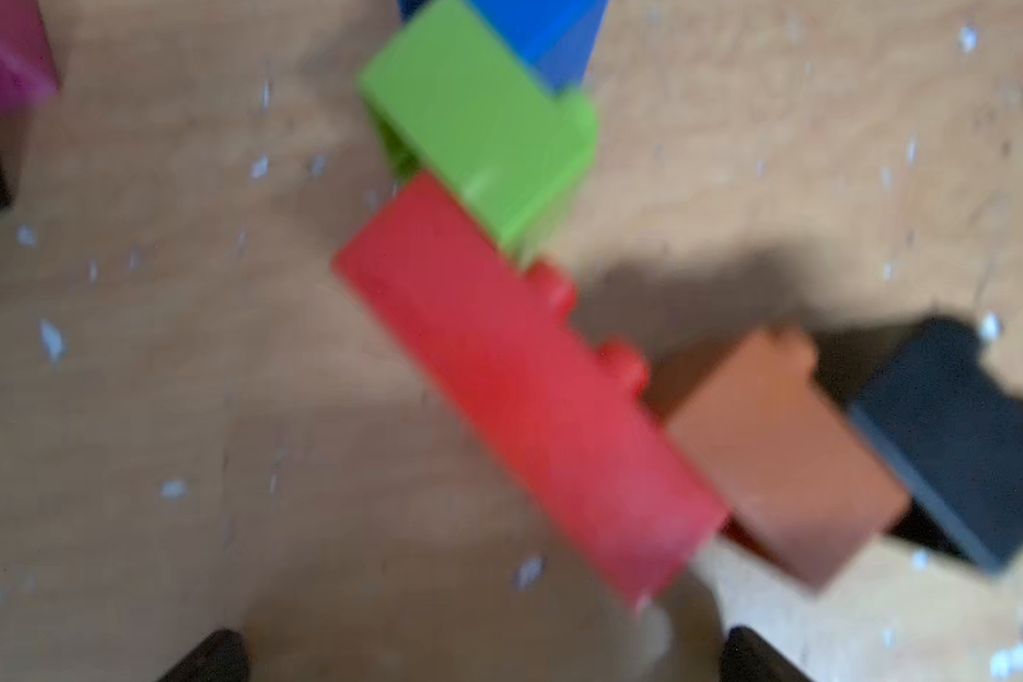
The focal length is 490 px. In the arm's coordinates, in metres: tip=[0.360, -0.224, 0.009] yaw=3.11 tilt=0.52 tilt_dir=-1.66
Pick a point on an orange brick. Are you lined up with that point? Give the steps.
Orange brick: pixel (801, 440)
Where the gripper would land: (471, 645)
Offset right in the image ≈ 0.049 m
Offset up in the image ≈ 0.040 m
Image right, in the arm's axes = (cos(yaw), sin(yaw)) = (cos(3.11), sin(3.11)) = (-1.000, 0.032)
Image up, in the arm's axes = (-sin(yaw), cos(yaw)) = (-0.032, -1.000)
Move = offset right × image right + offset up × image up = 0.049 × (-1.000, 0.032) + 0.040 × (-0.032, -1.000) = (-0.050, -0.038) m
Target = tip + move = (0.360, -0.224) + (-0.050, -0.038) = (0.310, -0.262) m
Distance to move = √((-0.050)² + (-0.038)²) = 0.063 m
Lined up (within 0.02 m)? 0.063 ≥ 0.02, so no
